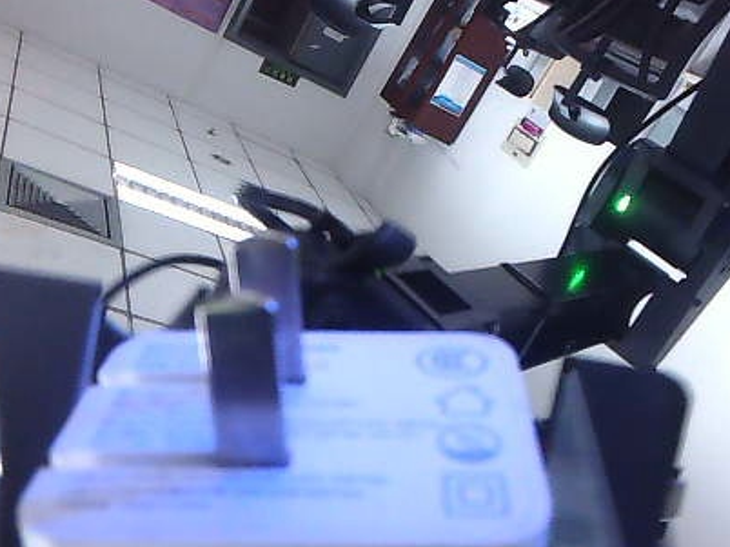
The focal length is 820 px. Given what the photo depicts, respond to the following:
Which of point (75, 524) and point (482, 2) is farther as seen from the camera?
point (482, 2)

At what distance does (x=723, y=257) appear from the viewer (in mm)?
483

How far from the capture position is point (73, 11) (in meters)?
5.808

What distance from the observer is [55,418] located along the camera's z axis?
0.152 metres

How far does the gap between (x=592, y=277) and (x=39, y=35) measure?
6159 mm

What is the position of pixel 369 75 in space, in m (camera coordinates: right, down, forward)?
(0.034, -1.541, 6.337)

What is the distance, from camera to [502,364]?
3.51 inches

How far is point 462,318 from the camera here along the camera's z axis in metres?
0.315

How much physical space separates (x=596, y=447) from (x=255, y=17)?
602.5 centimetres

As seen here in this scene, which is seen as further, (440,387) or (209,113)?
(209,113)

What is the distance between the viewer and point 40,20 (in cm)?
579.2

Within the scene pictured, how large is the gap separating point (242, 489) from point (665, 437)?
11.5 centimetres

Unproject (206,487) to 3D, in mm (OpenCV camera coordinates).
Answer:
(-15, 20, 78)

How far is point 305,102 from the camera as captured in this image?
21.018 feet

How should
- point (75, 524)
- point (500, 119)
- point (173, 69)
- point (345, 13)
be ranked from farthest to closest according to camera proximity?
point (173, 69) > point (500, 119) > point (345, 13) > point (75, 524)

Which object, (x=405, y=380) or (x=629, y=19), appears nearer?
(x=405, y=380)

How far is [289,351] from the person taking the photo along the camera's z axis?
0.087 meters

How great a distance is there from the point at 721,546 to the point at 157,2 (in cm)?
493.5

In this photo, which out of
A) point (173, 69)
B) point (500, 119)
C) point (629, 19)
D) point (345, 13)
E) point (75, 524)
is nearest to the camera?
point (75, 524)

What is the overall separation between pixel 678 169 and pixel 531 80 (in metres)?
3.752

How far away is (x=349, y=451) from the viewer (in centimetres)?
8.1

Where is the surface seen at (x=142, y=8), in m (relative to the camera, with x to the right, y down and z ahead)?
(-1.595, -1.903, 5.883)

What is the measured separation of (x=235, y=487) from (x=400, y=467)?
0.015m
